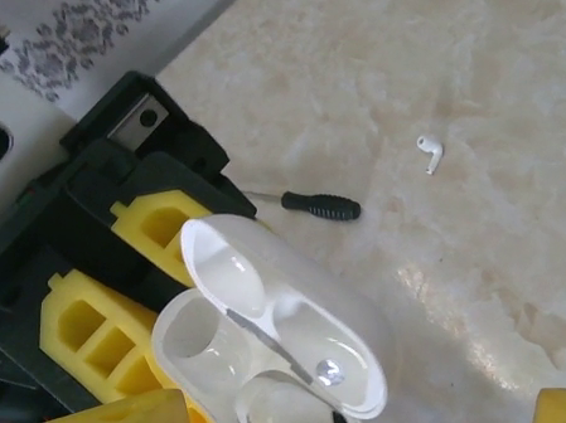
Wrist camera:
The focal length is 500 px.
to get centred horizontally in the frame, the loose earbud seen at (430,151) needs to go left.
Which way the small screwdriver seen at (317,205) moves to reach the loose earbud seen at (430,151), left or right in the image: right.
